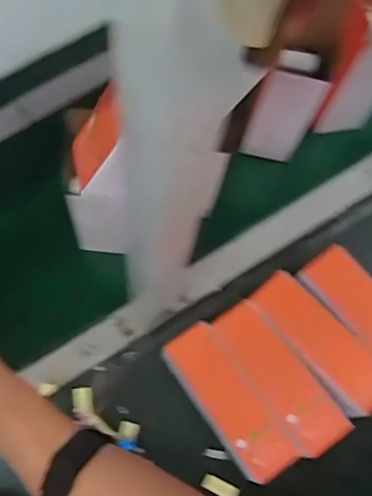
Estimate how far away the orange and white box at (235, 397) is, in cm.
62.0
